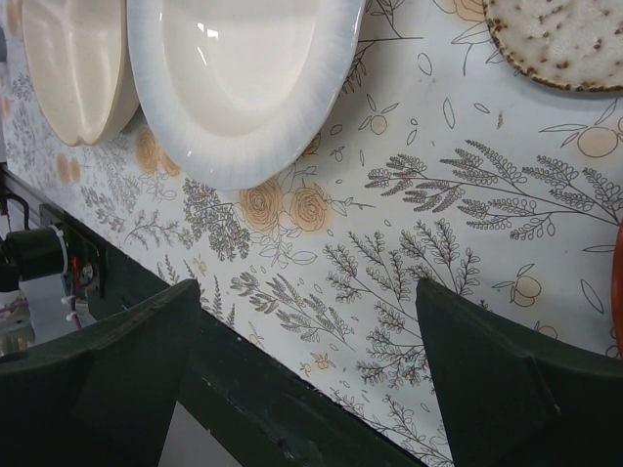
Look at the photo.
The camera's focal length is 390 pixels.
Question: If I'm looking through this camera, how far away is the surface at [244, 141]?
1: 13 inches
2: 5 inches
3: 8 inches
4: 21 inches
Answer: 3

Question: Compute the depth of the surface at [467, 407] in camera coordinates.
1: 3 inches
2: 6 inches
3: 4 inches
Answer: 3

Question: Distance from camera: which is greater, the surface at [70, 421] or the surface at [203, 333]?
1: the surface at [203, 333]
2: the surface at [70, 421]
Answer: 1

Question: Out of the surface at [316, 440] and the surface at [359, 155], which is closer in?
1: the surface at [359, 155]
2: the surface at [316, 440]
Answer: 1

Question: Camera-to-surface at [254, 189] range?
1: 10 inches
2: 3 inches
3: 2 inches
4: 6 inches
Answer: 1

